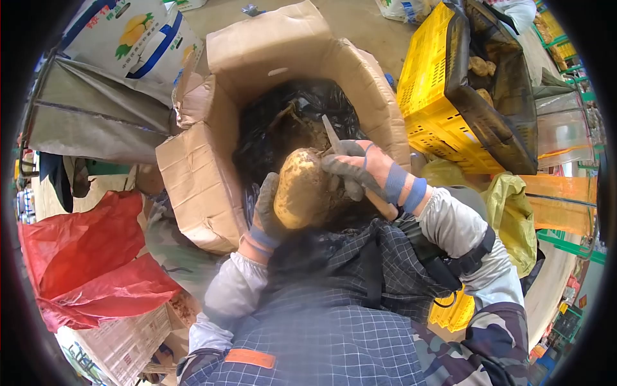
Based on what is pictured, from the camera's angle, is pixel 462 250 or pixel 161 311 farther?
pixel 161 311

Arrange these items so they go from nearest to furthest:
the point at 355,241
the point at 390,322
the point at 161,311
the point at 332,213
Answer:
the point at 390,322, the point at 355,241, the point at 332,213, the point at 161,311

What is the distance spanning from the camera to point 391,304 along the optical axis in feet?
1.04

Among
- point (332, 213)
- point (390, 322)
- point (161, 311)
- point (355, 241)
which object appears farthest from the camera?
point (161, 311)

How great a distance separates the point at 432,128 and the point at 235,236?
1.983ft

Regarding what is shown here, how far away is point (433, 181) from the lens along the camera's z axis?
619mm

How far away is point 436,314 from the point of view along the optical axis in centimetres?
67.9

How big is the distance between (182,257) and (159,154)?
0.23 metres

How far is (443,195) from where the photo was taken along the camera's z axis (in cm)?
22.6

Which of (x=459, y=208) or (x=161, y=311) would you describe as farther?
(x=161, y=311)

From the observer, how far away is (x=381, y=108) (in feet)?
1.27

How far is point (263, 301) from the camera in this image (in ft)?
1.12

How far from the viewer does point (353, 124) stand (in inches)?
19.96

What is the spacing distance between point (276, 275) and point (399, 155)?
356 mm

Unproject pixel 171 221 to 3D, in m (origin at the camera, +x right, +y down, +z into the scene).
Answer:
(-0.325, 0.057, 0.373)

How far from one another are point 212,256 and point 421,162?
0.79 metres

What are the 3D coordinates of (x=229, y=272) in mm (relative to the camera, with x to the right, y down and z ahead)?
(-145, 133, 309)

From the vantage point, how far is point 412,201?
0.24m

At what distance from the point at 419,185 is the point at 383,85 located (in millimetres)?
250

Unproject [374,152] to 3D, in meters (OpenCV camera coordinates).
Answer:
(0.084, -0.061, 0.257)

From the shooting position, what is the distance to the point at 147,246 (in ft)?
1.14

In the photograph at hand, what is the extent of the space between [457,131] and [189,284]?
2.678 ft
